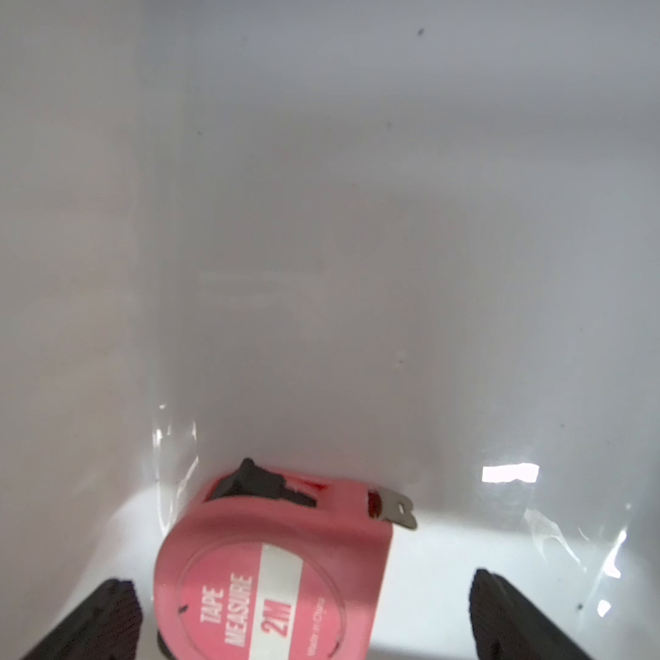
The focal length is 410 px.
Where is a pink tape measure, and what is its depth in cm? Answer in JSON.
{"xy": [269, 572], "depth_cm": 9.5}
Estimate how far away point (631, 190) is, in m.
0.083
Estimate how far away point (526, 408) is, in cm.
9.9
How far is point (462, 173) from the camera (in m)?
0.087
